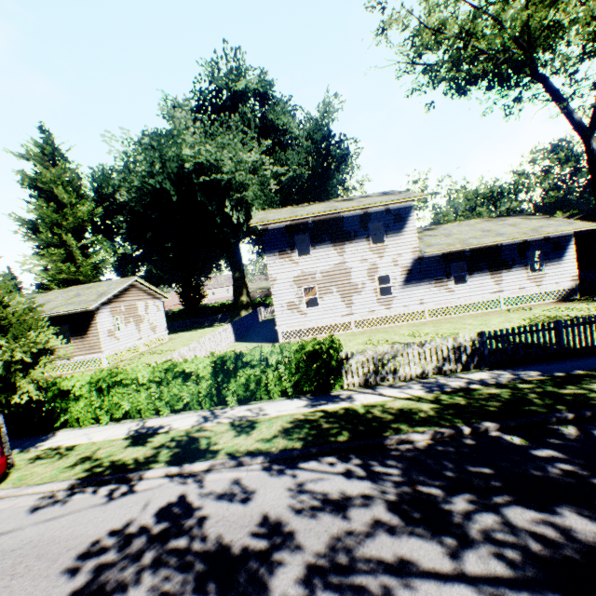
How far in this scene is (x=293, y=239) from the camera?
2008cm

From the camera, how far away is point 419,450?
6246 mm

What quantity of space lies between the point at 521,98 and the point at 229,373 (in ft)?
126

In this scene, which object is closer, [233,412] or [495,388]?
[495,388]

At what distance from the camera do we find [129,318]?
25703 mm

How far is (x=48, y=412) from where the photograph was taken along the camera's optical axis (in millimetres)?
10094

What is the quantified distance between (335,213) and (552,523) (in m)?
18.0

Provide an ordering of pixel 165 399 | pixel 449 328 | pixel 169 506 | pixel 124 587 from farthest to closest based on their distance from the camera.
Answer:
pixel 449 328
pixel 165 399
pixel 169 506
pixel 124 587

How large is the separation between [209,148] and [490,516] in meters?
32.3

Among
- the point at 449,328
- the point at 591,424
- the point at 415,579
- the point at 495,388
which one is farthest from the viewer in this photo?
the point at 449,328

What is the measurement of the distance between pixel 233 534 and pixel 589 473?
5.91 metres

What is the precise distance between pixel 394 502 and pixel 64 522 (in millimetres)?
6190

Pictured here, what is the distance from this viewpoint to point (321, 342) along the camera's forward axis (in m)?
10.3

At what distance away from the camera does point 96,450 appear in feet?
27.4

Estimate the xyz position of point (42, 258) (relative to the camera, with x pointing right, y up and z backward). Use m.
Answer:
(-22.22, 3.44, -25.91)

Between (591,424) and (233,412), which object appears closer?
(591,424)

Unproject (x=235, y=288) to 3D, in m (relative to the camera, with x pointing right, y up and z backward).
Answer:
(-8.40, 1.31, -39.81)

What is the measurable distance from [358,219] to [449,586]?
1866cm

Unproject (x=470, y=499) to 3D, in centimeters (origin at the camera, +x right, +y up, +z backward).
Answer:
(276, -322, -475)

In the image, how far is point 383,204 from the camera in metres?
18.6

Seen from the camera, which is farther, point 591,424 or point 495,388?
point 495,388

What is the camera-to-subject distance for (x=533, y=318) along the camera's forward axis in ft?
52.4

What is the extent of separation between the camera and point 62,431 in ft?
33.3
